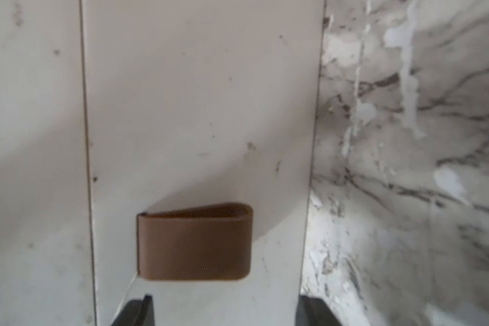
the brown loop handle from gripper fingertips	2.1 cm
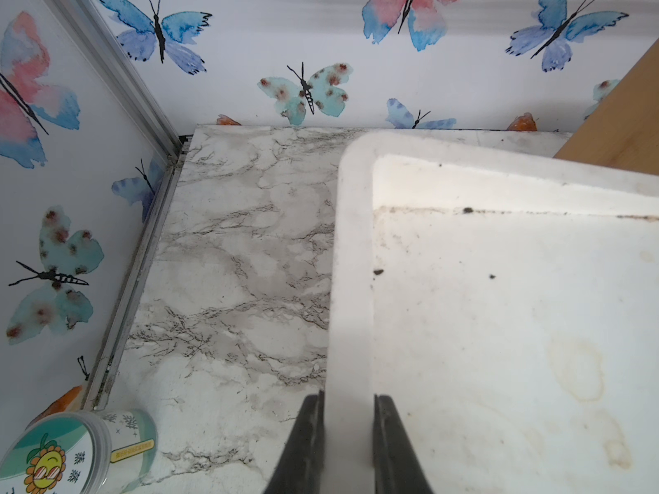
the jar located at (73, 453) from gripper fingertips	28.7 cm
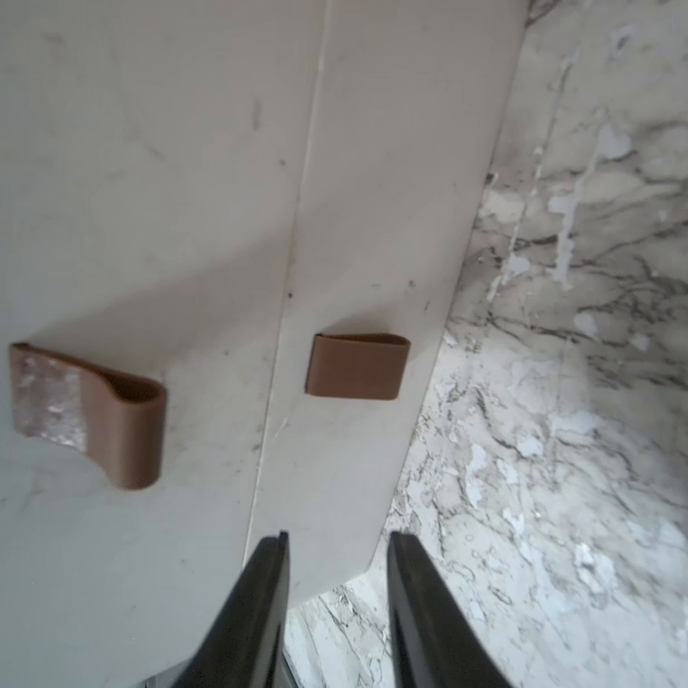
the brown handle from gripper fingertips	5.6 cm
